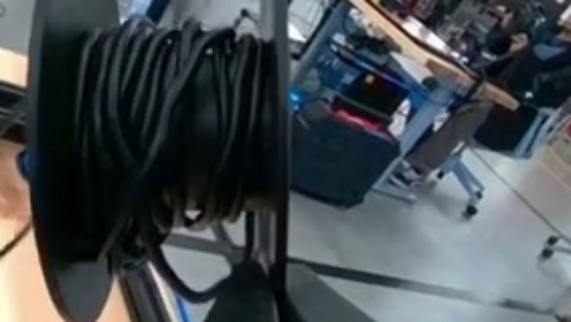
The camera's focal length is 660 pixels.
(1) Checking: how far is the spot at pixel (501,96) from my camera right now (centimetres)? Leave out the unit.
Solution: 332.8
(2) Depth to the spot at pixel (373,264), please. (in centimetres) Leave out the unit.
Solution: 279.3
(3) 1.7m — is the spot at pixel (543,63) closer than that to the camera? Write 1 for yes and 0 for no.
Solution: 0
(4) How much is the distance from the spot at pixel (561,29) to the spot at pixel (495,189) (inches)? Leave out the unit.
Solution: 61.4
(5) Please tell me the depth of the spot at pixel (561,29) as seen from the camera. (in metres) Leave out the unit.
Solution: 3.508
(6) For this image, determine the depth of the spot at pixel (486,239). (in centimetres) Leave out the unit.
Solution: 387.2
